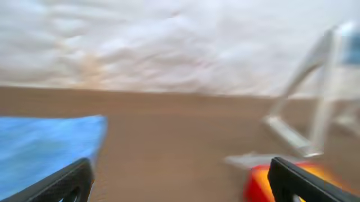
**Question:** Fingertip proximity: the cloth near column 39, row 146 or the tip box near column 260, row 182? Reply in plain English.
**Answer:** It's the tip box that's closer.

**Question:** can u tell if the stand near column 322, row 116 is left or right of gripper
Reply in plain English.
**Answer:** Looks like right.

**Question:** Forward distance along the gripper's axis, fingertips to the stand near column 322, row 116? Reply in plain English.
**Answer:** About 279 mm.

